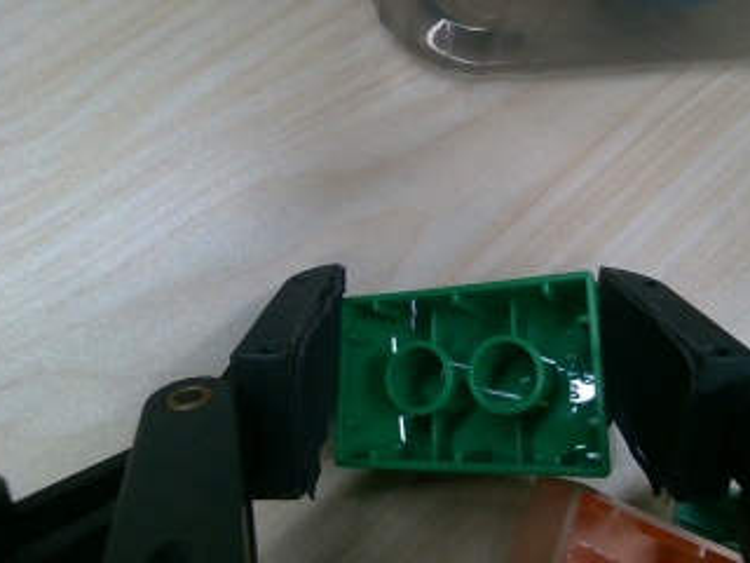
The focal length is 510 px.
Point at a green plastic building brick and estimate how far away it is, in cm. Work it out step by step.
Position in the image: (500, 327)
Opposite edges: (473, 285), (473, 470)
Apparent span = 470 − 285 = 185 px
Physical span ≈ 2.9 cm
Distance from the camera = focal length × physical span / apparent span = 510 × 2.9 / 185 = 8.0 cm
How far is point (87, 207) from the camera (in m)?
0.110
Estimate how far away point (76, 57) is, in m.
0.119
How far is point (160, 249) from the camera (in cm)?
11.0
